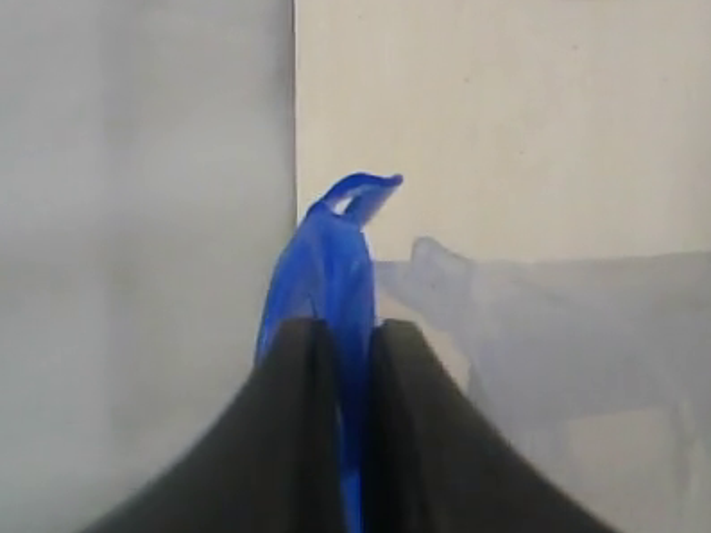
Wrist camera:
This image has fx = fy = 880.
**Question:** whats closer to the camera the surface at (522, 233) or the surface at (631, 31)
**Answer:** the surface at (631, 31)

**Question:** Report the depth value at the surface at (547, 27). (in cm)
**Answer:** 34.9 cm

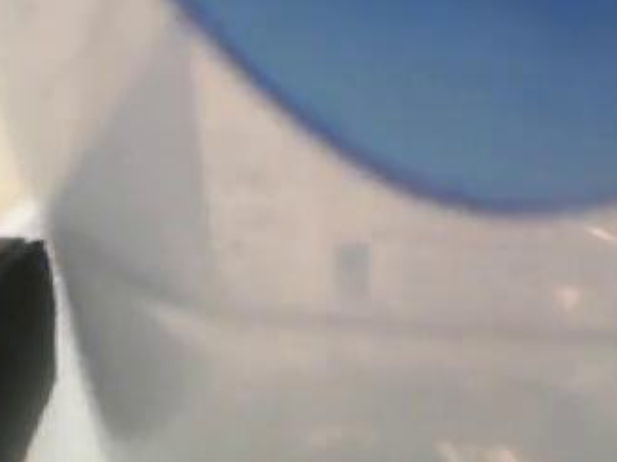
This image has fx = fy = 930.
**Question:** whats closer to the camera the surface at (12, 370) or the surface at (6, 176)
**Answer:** the surface at (12, 370)

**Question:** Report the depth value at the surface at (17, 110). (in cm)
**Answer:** 28.7 cm

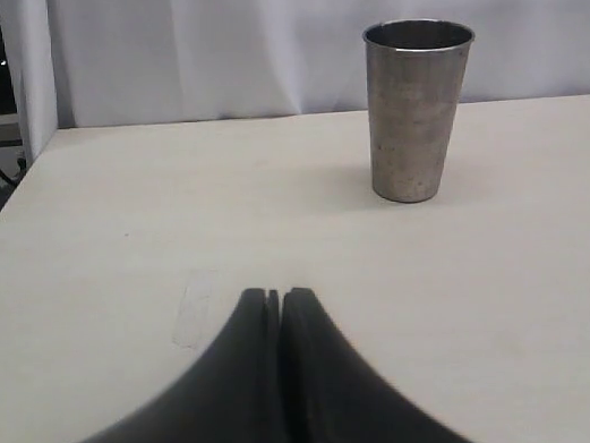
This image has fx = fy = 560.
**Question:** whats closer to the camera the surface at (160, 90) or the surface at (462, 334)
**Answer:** the surface at (462, 334)

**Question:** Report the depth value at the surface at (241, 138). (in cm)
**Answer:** 63.3 cm

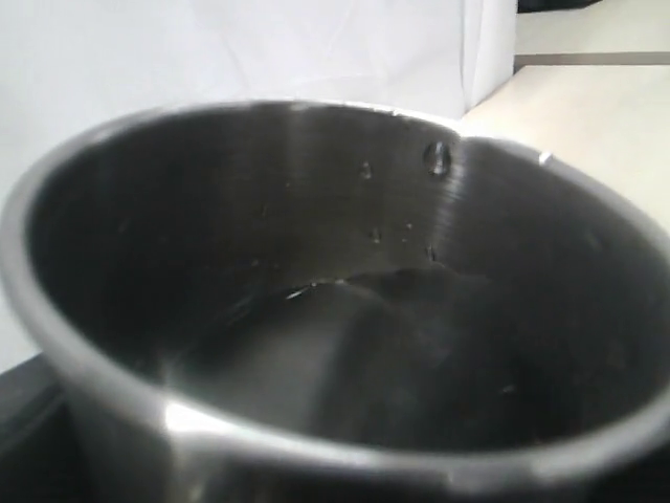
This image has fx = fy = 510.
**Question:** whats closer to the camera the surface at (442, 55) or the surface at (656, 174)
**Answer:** the surface at (656, 174)

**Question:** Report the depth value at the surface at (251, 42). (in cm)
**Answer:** 45.7 cm

